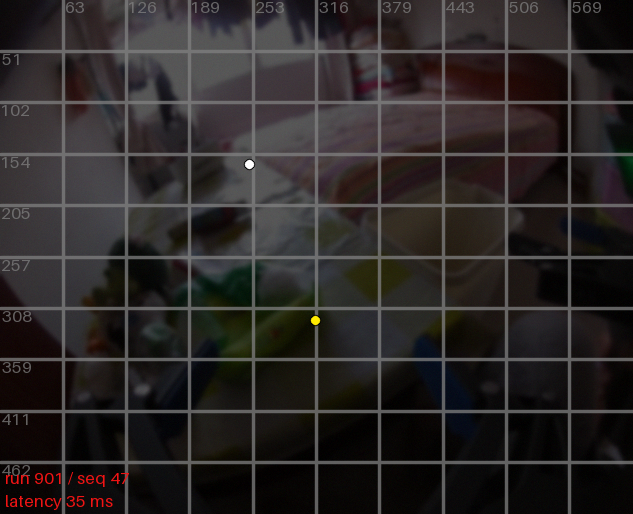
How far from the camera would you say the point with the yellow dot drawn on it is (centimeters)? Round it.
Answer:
~23 centimeters
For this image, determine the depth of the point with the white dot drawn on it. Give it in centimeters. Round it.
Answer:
~73 centimeters
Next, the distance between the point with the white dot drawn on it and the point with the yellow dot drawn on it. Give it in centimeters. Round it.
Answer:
~67 centimeters
